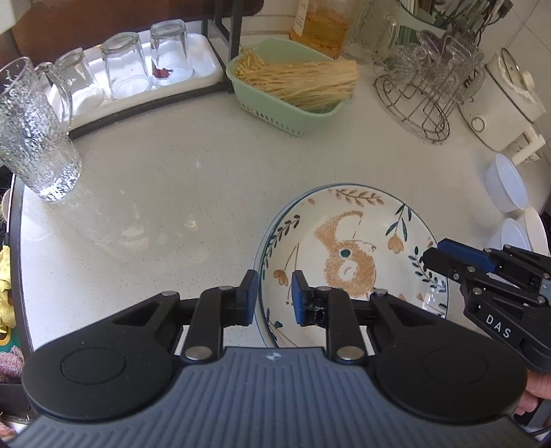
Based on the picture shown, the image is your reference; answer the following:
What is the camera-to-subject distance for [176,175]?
257 millimetres

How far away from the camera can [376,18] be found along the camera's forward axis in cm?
32.3

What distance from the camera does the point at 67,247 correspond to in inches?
8.02

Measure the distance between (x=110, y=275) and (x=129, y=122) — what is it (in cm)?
19.1

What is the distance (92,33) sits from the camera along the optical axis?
203mm

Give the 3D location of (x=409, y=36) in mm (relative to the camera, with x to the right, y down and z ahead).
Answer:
(238, -321, 329)

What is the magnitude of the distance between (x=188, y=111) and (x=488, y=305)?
0.355 m

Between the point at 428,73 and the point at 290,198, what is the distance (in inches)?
14.19

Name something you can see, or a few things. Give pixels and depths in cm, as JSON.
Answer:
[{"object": "squirrel plate", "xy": [348, 241], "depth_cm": 23.3}]

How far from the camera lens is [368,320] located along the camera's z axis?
0.090m

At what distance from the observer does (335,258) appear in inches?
8.80

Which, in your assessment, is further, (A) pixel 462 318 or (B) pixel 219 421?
(A) pixel 462 318

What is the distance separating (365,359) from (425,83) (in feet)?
1.807

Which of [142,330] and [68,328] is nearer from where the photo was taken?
[142,330]

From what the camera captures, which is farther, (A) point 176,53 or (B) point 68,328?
(A) point 176,53

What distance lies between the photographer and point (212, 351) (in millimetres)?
61

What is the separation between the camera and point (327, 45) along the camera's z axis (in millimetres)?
369

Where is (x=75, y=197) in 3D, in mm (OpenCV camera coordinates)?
(-225, -21, 226)
